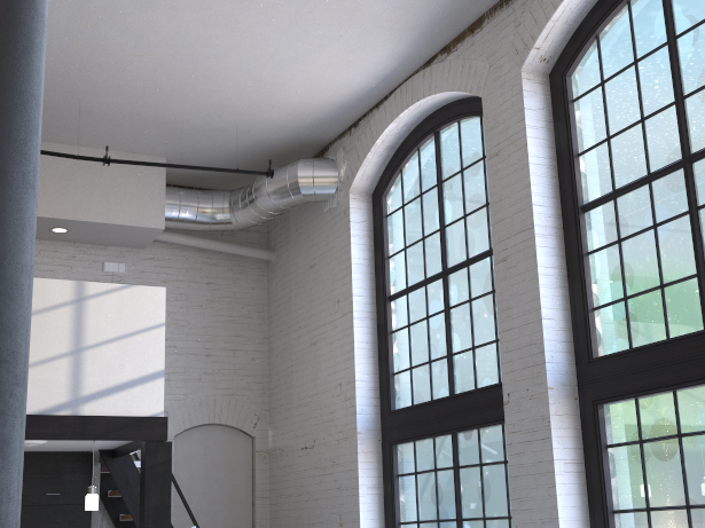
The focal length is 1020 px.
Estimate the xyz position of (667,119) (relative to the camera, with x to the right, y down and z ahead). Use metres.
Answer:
(2.06, -0.95, 6.59)

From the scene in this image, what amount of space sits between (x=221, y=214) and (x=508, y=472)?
15.9 feet

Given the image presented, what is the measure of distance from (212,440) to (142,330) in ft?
10.7

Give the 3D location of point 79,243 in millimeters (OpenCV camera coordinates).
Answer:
(-3009, -229, 11284)

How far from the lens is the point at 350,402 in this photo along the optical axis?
982 centimetres

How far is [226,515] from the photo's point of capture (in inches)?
445

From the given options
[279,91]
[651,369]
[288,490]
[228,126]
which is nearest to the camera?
[651,369]

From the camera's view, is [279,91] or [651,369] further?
[279,91]

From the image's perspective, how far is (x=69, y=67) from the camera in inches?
350

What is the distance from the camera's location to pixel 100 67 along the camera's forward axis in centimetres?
891

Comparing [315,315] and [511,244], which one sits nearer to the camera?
[511,244]

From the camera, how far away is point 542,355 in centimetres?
709

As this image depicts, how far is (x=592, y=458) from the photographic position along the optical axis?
692 centimetres

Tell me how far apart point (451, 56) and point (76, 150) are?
4.29m

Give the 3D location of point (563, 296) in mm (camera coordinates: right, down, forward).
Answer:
(1513, 230, 7262)

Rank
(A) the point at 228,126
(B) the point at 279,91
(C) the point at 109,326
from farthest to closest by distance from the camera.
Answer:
1. (A) the point at 228,126
2. (B) the point at 279,91
3. (C) the point at 109,326

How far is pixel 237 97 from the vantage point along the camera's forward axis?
379 inches

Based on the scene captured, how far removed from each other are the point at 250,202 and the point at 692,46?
5.68m

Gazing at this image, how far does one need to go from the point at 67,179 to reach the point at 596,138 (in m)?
5.73

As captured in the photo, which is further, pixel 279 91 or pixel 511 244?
pixel 279 91

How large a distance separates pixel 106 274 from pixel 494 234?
5228 mm

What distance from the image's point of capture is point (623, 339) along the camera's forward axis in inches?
269

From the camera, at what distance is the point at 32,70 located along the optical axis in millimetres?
1849
